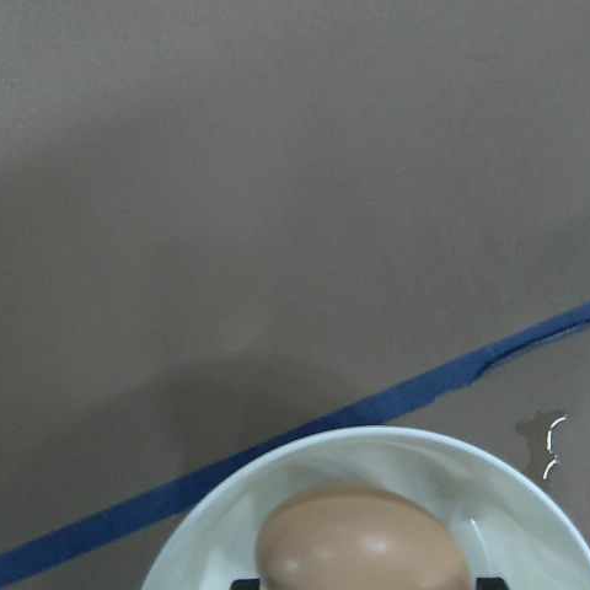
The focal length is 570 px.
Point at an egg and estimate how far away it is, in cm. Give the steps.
Pixel: (339, 537)
Edge pixels: (257, 537), (454, 537)
Size in pixels = 454 − 257 = 197 px
True size ≈ 5.4 cm
Distance = focal length × true size / size in pixels = 570 × 5.4 / 197 = 15.6 cm
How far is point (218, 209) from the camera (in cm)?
19.1
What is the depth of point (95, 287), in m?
0.19
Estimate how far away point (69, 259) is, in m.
0.19
